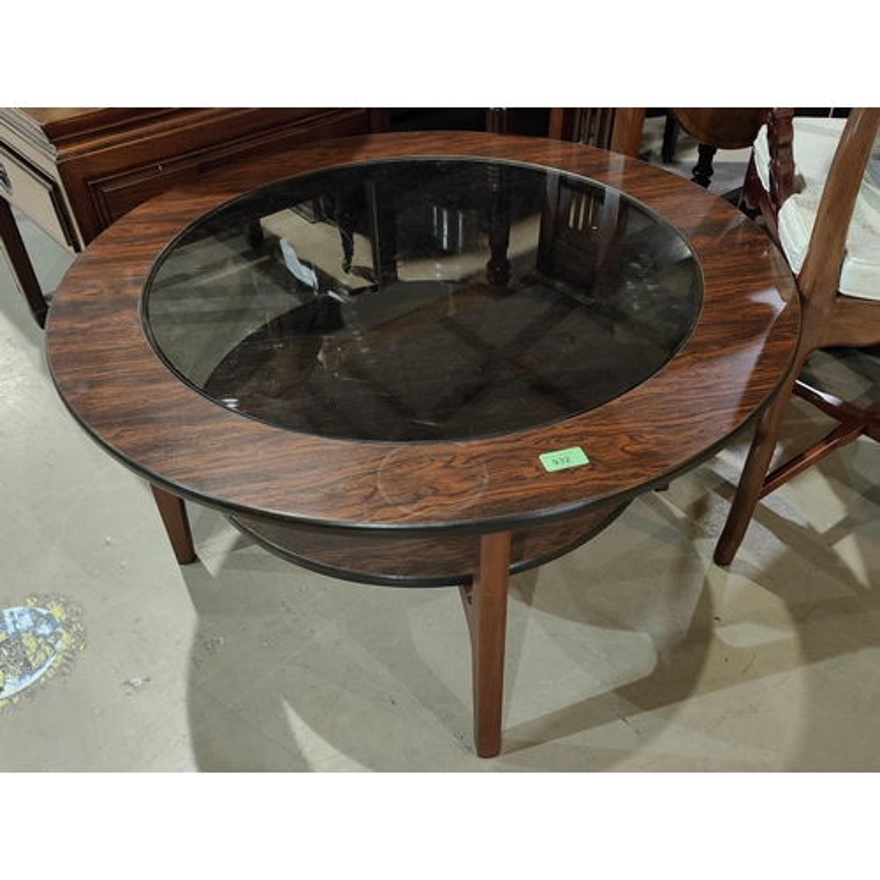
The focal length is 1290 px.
depth to the lower tier shelf = 1.8 metres
Distance (the lower tier shelf @ 419,551, the tapered wooden leg @ 488,638) = 0.2 metres
depth to the round coffee table = 1.8 metres
